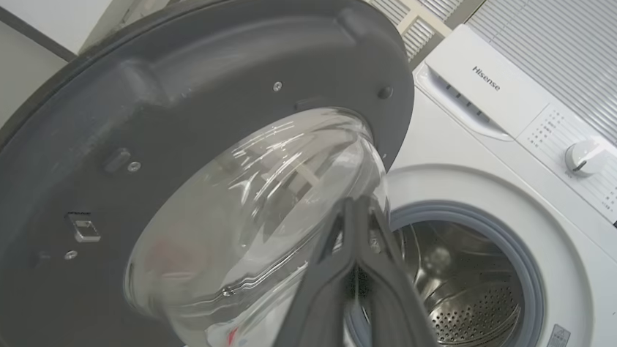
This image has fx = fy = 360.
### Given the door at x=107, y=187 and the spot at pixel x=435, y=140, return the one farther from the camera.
The spot at pixel x=435, y=140.

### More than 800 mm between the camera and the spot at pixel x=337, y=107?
No.

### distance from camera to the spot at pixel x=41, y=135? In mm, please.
213 mm.

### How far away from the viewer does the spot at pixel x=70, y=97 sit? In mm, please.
215 mm.

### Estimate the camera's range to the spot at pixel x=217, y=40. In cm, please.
24.2 cm.

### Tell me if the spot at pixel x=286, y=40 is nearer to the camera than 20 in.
Yes.

